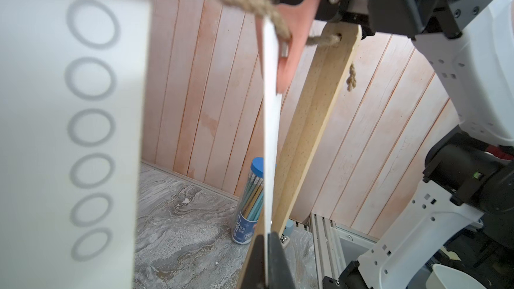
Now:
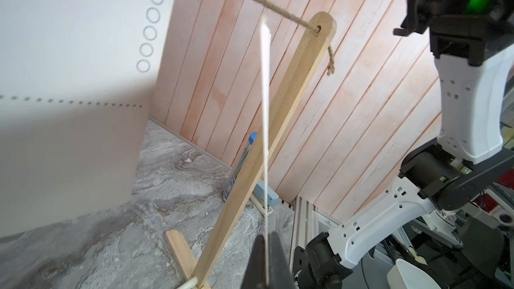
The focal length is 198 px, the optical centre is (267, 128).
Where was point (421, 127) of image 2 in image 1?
[432, 116]
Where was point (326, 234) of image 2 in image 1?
[356, 263]
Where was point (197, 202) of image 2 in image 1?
[203, 252]
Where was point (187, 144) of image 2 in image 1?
[182, 181]
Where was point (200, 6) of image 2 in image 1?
[174, 30]
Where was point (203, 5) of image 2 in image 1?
[178, 29]
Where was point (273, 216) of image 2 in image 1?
[290, 246]
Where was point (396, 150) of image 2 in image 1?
[409, 146]
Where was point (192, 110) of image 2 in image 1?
[183, 142]
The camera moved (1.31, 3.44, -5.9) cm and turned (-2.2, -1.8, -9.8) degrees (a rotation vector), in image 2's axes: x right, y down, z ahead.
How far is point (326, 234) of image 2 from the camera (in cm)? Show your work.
Same point in image 1: (356, 263)
Lens distortion: small, but non-square pixels can throw off triangulation
Depth by eye ≈ 43.3 cm
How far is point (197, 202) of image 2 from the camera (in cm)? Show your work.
Same point in image 1: (203, 252)
Lens distortion: small, but non-square pixels can throw off triangulation
Depth by eye ≈ 52.4 cm
